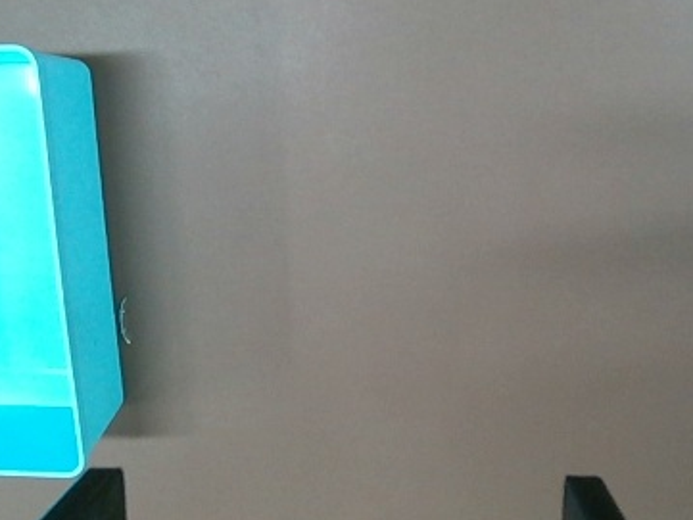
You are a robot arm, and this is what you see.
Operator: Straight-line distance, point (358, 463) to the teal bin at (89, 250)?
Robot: 29.2 centimetres
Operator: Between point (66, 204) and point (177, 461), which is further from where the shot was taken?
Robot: point (177, 461)
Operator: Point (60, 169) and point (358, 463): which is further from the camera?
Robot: point (358, 463)
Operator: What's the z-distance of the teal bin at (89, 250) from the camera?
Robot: 60.8 centimetres
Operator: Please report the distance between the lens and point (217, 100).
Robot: 60.2 centimetres
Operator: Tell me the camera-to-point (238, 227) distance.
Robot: 62.6 centimetres
